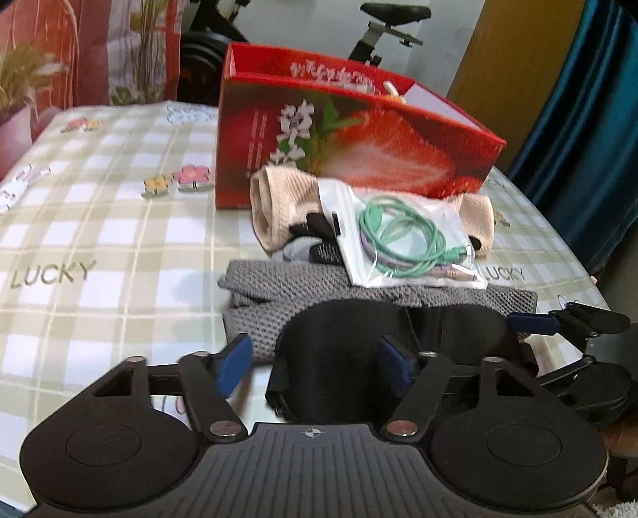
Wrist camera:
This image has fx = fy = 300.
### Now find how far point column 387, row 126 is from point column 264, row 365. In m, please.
0.217 m

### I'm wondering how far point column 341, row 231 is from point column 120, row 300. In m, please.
0.176 m

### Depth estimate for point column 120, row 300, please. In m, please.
0.183 m

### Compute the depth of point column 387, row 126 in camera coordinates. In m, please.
0.242 m

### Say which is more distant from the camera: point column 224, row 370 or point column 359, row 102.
point column 359, row 102

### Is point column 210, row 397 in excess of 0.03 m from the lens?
yes

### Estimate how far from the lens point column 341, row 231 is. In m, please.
0.233 m

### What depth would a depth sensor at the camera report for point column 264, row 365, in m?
0.179 m

